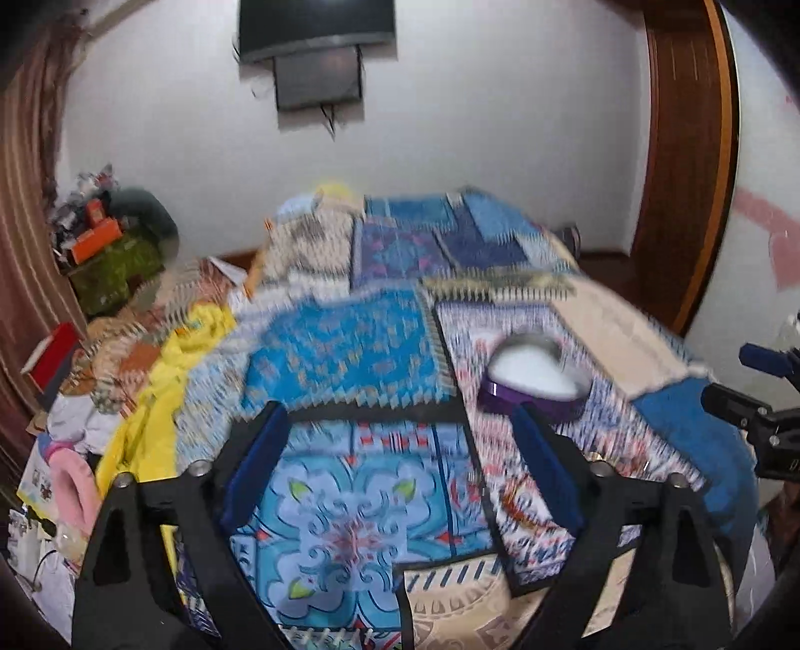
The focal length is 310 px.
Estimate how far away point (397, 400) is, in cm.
26.9
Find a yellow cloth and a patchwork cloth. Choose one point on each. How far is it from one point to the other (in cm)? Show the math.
Yellow cloth: at (193, 341), depth ≈ 46.2 cm
Patchwork cloth: at (384, 251), depth ≈ 65.4 cm
Gap in the image plane ≈ 38.7 cm
Depth gap = 65.4 - 46.2 = 19.2 cm
Distance = √(gap in the image plane² + depth gap²) = √(38.7² + 19.2²) = 43.2 cm
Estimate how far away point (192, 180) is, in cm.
119.4
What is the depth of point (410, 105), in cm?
121.4
